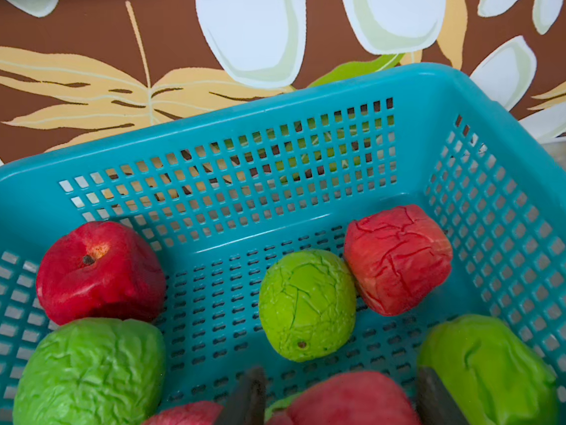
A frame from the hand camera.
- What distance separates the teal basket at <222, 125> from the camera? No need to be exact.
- 24 cm
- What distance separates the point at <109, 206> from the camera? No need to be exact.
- 27 cm
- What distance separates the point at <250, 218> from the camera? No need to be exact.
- 29 cm
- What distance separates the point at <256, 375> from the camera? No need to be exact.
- 9 cm
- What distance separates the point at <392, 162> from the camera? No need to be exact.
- 27 cm
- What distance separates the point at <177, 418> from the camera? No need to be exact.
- 18 cm
